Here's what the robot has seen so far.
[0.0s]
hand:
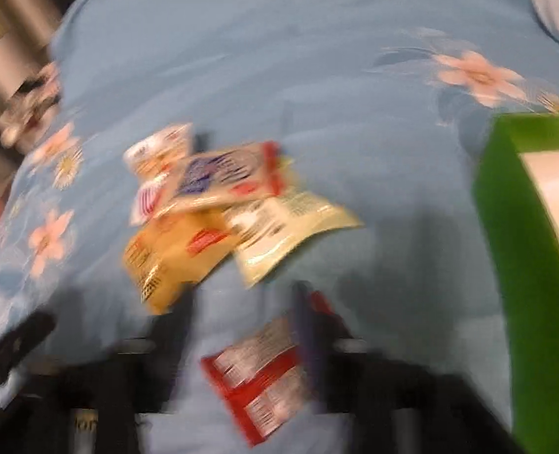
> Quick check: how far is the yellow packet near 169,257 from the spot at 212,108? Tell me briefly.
I get 203 mm.
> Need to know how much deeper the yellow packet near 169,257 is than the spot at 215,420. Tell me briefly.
My estimate is 33 mm.
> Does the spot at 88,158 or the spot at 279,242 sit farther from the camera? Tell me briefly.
That's the spot at 88,158.
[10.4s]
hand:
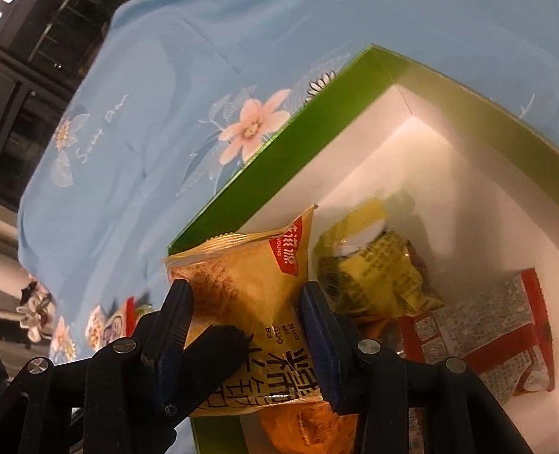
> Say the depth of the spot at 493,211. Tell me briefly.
Estimated at 141 mm.
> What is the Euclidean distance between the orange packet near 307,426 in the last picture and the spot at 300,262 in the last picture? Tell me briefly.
They're about 74 mm apart.
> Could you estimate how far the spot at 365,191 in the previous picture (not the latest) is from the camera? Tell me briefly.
That's 216 mm.
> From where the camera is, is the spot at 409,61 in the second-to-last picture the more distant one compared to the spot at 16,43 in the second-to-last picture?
no
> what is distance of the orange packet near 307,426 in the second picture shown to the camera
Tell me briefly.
Roughly 113 mm.
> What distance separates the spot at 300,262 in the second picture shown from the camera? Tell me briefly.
116 mm, roughly.
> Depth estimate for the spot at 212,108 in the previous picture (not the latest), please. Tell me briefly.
Estimated at 318 mm.
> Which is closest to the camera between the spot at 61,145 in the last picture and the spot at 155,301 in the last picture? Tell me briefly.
Going with the spot at 155,301 in the last picture.
